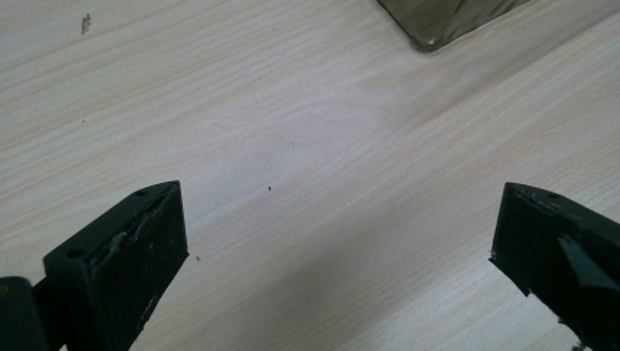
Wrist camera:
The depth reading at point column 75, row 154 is 0.172 m.
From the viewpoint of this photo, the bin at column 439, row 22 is 0.170 m away.
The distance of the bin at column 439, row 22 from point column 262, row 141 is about 0.115 m.
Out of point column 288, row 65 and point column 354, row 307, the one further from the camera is point column 288, row 65.
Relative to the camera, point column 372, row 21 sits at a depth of 0.198 m.
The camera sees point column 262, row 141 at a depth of 0.173 m.
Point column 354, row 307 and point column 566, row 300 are 0.091 m apart.
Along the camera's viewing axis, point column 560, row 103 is 0.177 m out.
